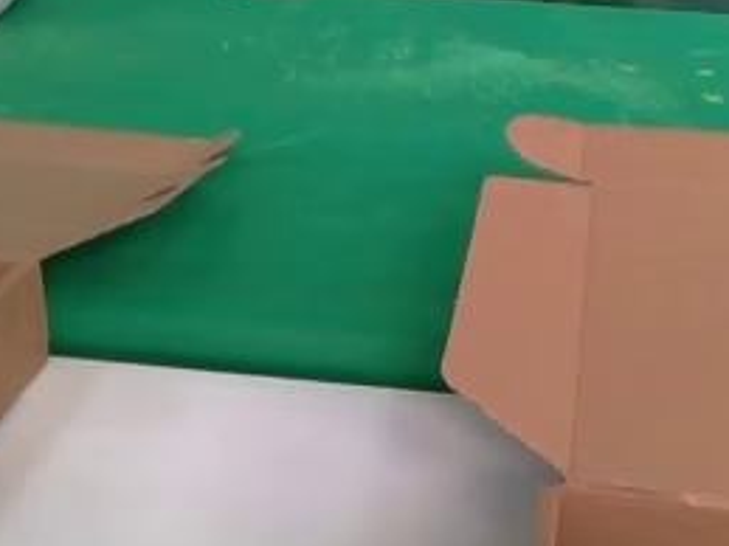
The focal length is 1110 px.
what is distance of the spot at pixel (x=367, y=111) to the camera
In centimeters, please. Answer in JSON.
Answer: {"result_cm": 72.1}
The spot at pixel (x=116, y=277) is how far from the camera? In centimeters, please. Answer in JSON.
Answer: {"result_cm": 53.5}
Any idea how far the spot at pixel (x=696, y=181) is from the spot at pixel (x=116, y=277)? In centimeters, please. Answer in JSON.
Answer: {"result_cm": 27.3}
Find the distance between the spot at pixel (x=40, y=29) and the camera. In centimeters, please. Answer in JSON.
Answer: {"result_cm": 85.5}
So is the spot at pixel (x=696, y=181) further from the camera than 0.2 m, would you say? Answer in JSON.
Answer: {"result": true}
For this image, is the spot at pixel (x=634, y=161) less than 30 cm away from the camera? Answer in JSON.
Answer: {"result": false}
